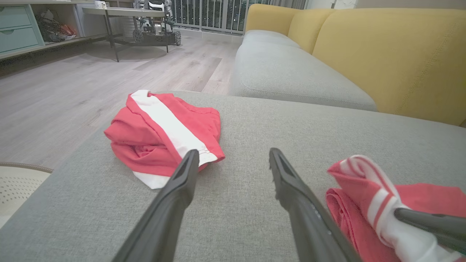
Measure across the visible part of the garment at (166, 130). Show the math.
Real size ≈ 17.6 cm
Opposite edges: (116, 155), (213, 108)
Size in pixels = sqrt((213 - 116)^2 + (155 - 108)^2) = 108 px
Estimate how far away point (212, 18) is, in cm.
348.7
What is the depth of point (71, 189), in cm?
21.6
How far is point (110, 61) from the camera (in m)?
1.806
